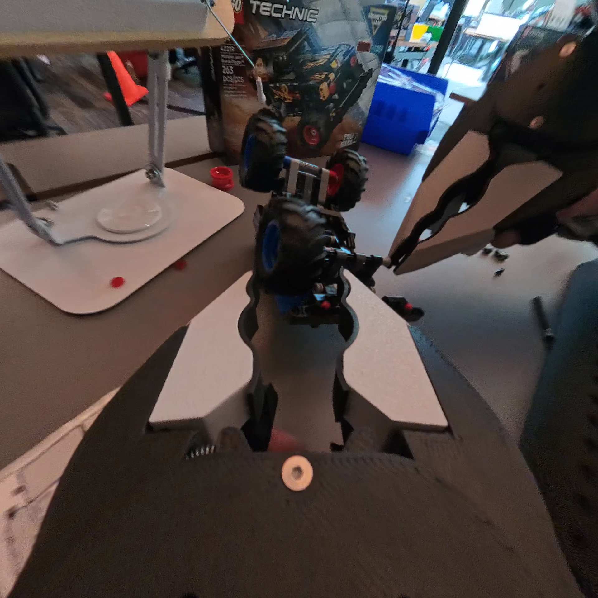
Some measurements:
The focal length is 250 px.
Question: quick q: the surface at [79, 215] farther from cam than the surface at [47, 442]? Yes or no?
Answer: yes

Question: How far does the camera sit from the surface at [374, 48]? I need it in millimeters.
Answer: 373 mm or so.

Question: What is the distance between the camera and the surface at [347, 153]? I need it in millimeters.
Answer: About 199 mm from the camera.

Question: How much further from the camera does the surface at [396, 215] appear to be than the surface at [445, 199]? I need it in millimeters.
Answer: It's 191 mm farther away.

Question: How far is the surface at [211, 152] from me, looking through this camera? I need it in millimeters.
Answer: That's 422 mm.

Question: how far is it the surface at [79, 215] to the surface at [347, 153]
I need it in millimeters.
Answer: Close to 290 mm.

